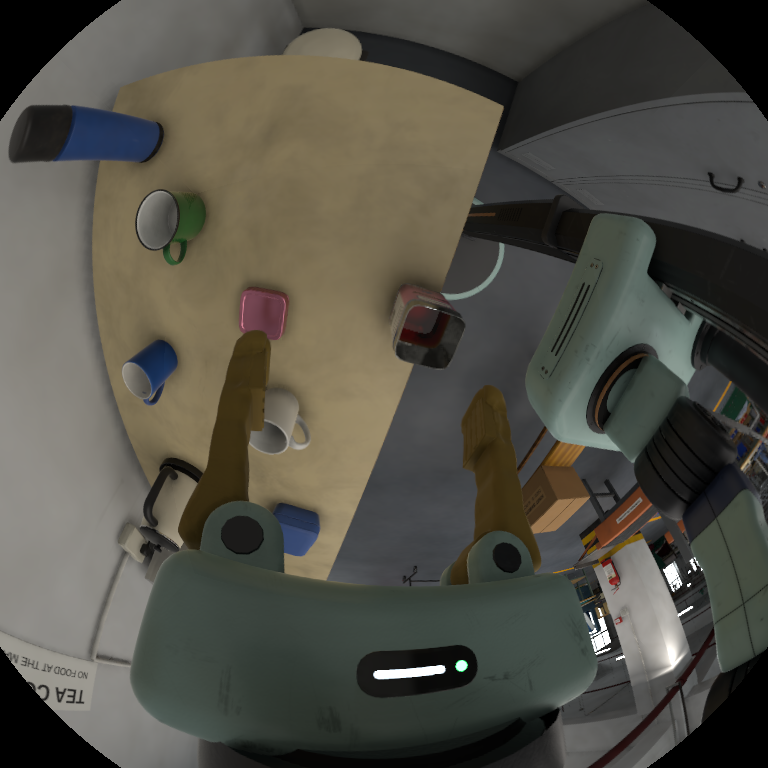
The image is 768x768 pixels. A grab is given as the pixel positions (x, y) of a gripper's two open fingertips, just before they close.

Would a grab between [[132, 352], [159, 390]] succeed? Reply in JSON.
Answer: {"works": true}

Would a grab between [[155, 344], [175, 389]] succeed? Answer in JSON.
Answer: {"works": false, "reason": "misses"}

